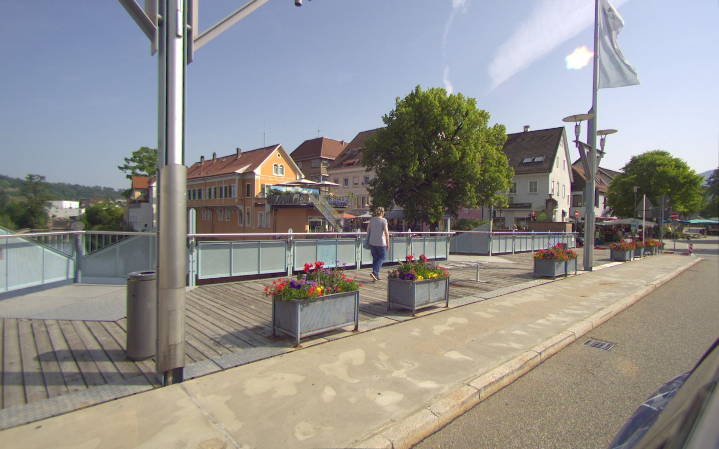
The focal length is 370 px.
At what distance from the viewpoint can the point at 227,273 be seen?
775 centimetres

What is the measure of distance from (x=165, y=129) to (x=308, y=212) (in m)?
39.5

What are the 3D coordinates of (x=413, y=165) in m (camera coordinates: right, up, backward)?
(4.51, 4.00, -28.38)

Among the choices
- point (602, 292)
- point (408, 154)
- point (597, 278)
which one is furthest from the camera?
point (408, 154)

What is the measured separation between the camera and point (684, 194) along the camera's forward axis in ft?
124

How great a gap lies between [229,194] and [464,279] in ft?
156

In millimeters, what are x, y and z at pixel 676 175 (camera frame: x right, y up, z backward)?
(32134, 4334, -37186)

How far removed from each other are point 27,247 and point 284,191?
1645 inches

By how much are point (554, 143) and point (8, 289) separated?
48258mm

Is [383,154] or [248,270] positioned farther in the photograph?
[383,154]

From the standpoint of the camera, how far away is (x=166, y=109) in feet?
10.2

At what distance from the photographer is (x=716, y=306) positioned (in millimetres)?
7054

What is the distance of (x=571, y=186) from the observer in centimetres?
4842

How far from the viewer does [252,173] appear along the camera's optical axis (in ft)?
163

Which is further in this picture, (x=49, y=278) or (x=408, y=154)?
(x=408, y=154)

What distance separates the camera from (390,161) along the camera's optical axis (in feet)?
101

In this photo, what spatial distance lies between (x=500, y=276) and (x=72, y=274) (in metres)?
9.50

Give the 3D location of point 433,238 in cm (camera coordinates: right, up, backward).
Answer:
(271, -60, -1282)

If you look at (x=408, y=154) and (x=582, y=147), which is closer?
(x=582, y=147)

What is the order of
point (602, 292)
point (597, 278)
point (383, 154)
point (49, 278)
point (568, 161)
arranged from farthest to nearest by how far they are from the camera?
point (568, 161) > point (383, 154) > point (597, 278) > point (602, 292) > point (49, 278)

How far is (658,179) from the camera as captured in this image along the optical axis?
37.7 metres

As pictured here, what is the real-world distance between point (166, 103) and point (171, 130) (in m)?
0.24

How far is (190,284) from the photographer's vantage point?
7.10 m
